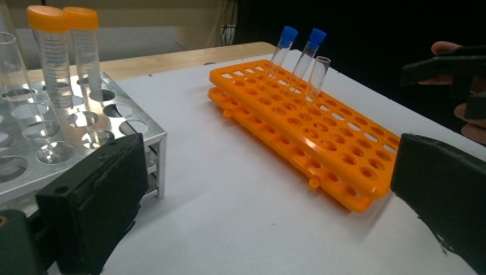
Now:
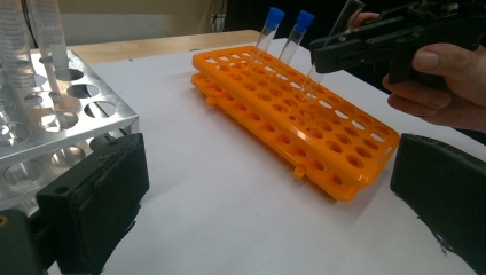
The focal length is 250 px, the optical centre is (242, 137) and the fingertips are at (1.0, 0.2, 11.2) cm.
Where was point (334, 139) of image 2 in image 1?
[347, 151]
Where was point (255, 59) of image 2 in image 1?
[269, 73]
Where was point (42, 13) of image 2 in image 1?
[82, 41]
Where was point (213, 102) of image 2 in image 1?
[230, 115]
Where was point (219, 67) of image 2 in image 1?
[235, 81]
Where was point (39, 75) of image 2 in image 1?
[76, 95]
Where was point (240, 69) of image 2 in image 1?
[255, 83]
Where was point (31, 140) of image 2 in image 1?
[74, 157]
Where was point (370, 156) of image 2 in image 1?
[383, 167]
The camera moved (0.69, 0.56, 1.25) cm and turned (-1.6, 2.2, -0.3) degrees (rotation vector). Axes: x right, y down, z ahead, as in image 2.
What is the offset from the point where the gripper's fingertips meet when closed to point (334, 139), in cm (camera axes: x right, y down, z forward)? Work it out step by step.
Same point in image 1: (347, 151)
Lens distortion: small
Without the rotation = (347, 151) rotated by (1.6, -2.2, 0.3) degrees = (336, 144)
Shift in y = 144 - 139 = 5 px, too small to triangulate
Depth by eye: about 24.6 cm
Right of the camera = (x - centre x) * depth / focal length = (334 - 242) * 24.6 / 250 = 9.1 cm
Down from the camera = (y - centre y) * depth / focal length = (139 - 137) * 24.6 / 250 = 0.2 cm
Offset = (right, down, depth) - fingertips = (9.1, 0.2, 24.6) - (1.0, 0.2, 11.2) = (8.1, 0.0, 13.4) cm
Between the fingers? no
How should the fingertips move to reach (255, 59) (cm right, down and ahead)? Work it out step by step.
Same point in image 1: (269, 73)
Lens distortion: small
Without the rotation = (269, 73) rotated by (1.6, -2.2, 0.3) degrees = (260, 66)
Shift in y = 66 - 59 = 7 px, too small to triangulate
Depth by eye: about 31.1 cm
Right of the camera: about 1.5 cm
Down from the camera: about -9.8 cm
Offset = (right, down, depth) - fingertips = (1.5, -9.8, 31.1) - (1.0, 0.2, 11.2) = (0.5, -10.0, 19.9) cm
Between the fingers? no
